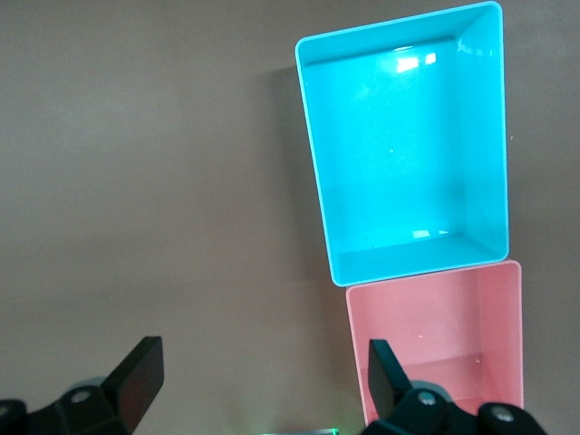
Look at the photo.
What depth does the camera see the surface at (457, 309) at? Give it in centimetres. 59.3 centimetres
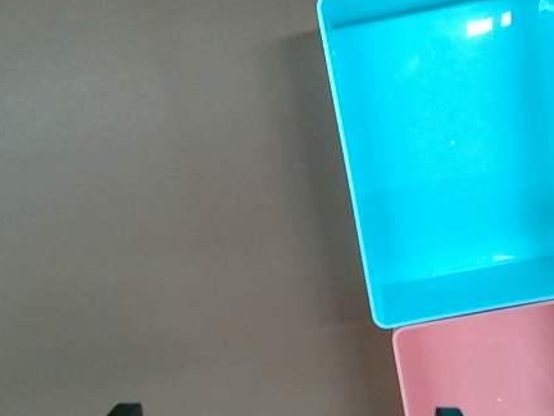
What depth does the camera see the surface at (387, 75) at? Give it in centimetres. 53.6 centimetres
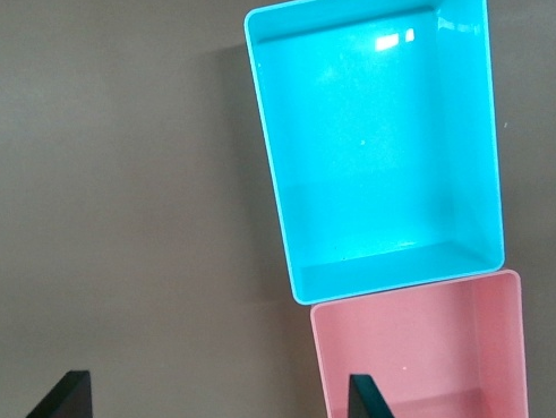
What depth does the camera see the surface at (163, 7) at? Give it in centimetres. 52.8 centimetres
